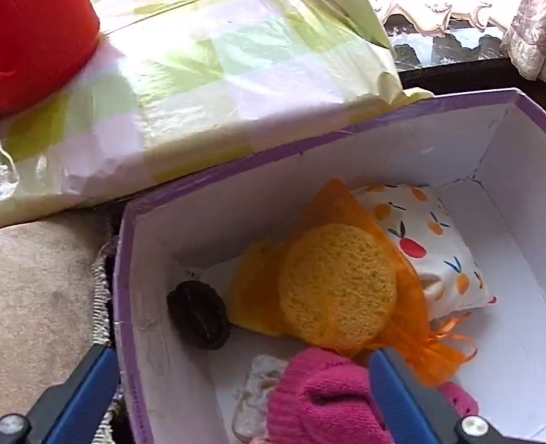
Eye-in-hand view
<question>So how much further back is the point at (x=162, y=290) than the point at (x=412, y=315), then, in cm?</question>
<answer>3.8 centimetres.</answer>
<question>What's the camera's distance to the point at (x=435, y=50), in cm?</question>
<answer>102.8 centimetres.</answer>
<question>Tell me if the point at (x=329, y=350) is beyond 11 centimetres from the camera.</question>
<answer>Yes.</answer>
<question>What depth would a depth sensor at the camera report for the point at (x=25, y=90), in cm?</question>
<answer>22.6 centimetres.</answer>
